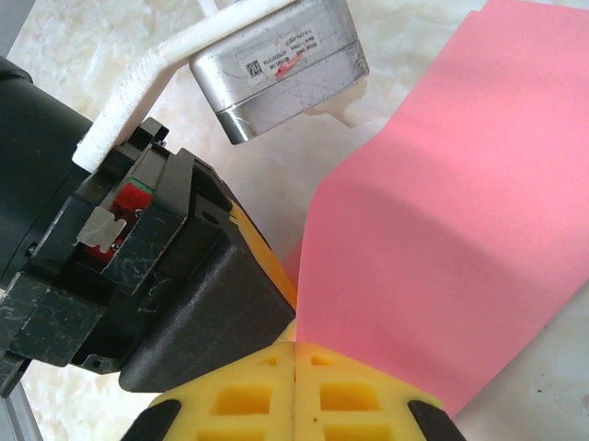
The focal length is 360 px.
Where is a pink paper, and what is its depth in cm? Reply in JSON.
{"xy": [446, 239], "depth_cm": 13.8}
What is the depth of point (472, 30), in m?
0.153
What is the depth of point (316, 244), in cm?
16.6
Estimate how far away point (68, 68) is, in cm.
35.7
